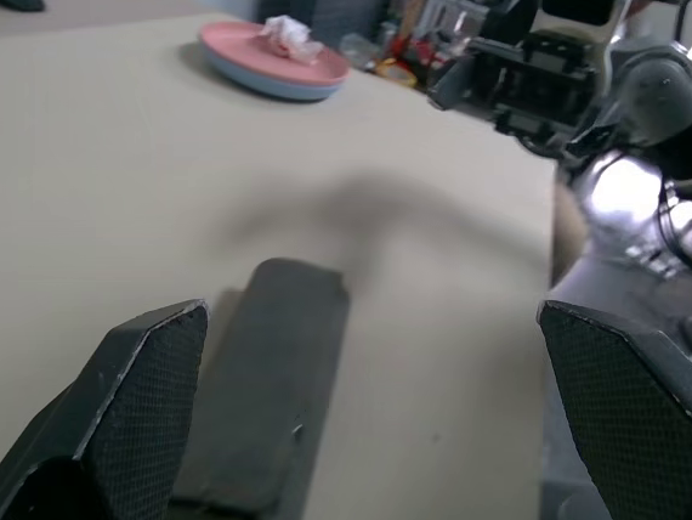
Tell me by how much point <414, 210> is farther from the camera than point <551, 94>. In cm, please. No need to be exact. Format: JSON
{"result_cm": 16}
Tell me by how much point <624, 62> is farther from the camera than point <281, 427>. In cm, please. No need to be exact. Format: JSON
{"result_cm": 15}
Tell me by how much point <532, 203> is farther from the camera than point <281, 237>. In cm, please. No need to be exact. Format: JSON
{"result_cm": 20}
